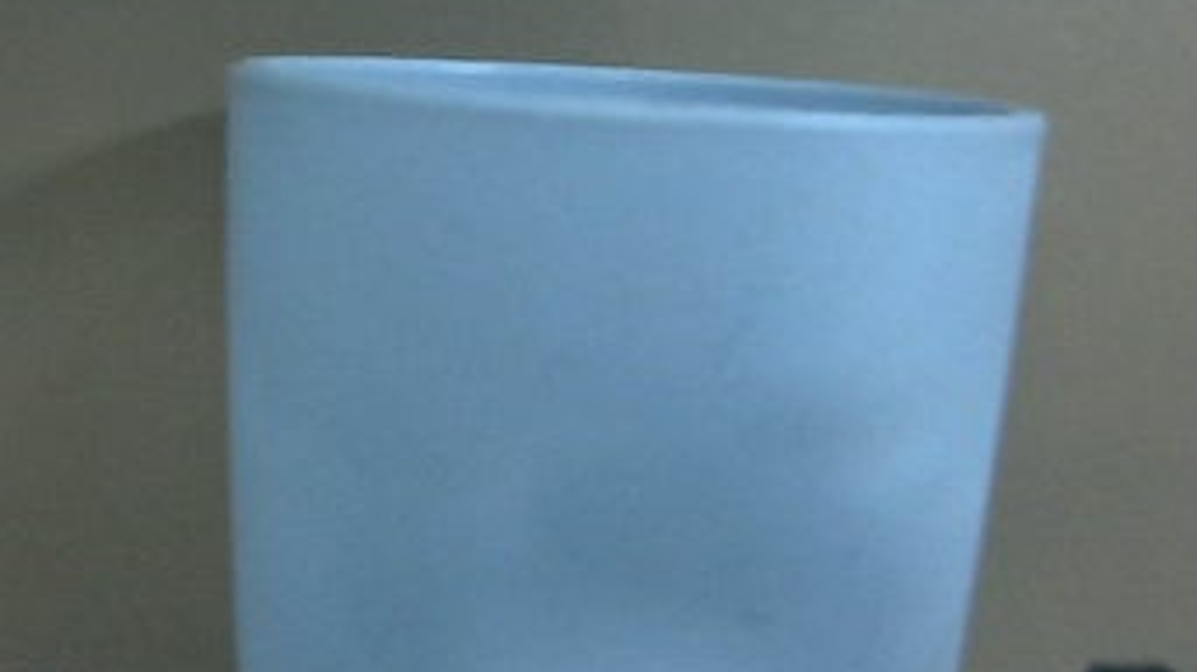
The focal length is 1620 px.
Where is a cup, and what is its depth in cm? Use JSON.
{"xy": [624, 358], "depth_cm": 17.2}
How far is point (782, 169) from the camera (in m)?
0.176
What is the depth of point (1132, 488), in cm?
20.6
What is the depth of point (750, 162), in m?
0.174
